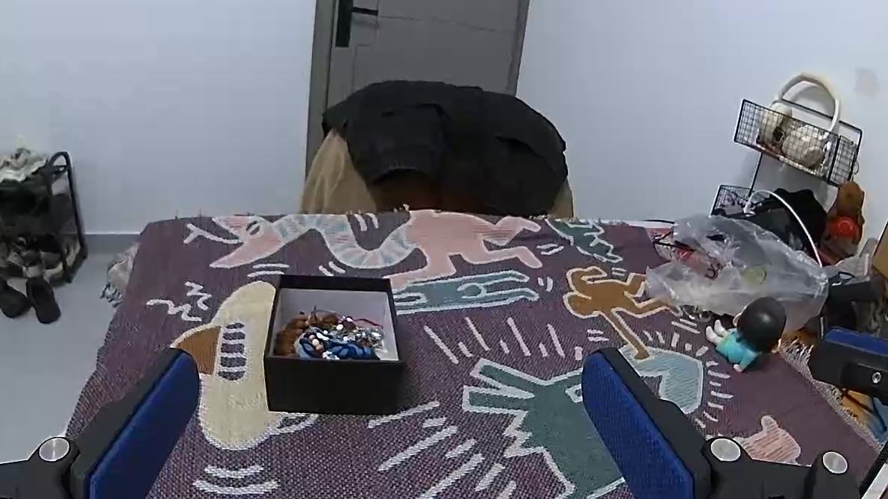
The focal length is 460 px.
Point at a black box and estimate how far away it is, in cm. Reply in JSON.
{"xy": [298, 386], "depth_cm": 32.8}
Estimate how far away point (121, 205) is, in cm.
174.6
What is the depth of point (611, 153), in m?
1.38
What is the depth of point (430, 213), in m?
0.65
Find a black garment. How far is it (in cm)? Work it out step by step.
Pixel: (480, 144)
Edge pixels: (326, 111), (566, 171)
Apparent span = √((566 − 326)² + (171 − 111)²) = 247 px
Physical span ≈ 49.4 cm
Distance = focal length × physical span / apparent span = 460 × 49.4 / 247 = 92.0 cm
